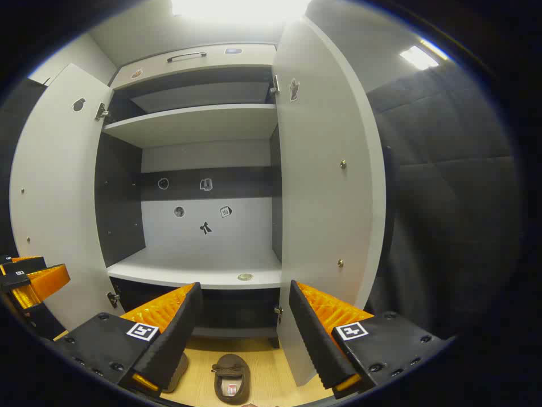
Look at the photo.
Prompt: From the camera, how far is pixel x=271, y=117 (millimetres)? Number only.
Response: 431

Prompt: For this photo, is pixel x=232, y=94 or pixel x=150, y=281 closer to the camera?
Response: pixel x=150, y=281

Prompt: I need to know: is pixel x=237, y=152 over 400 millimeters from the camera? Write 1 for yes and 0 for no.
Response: 1

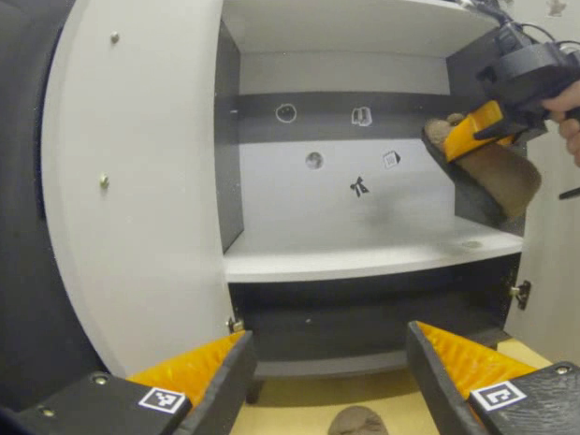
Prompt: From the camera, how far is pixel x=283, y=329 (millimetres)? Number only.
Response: 549

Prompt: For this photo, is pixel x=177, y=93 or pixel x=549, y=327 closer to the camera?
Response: pixel x=177, y=93

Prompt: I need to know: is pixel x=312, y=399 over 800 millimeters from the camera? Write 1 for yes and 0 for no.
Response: 0

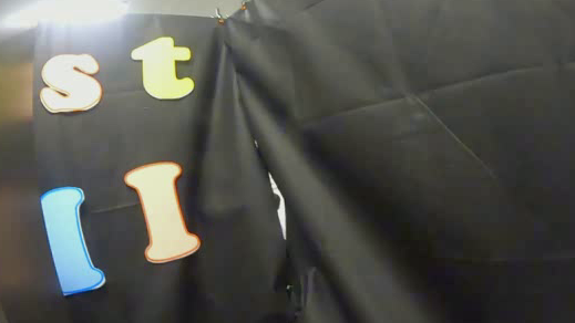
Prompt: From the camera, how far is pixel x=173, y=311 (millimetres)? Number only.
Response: 856

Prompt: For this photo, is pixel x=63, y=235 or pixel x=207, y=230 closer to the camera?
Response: pixel x=63, y=235

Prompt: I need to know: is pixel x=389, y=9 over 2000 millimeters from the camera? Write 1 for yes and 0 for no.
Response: 0

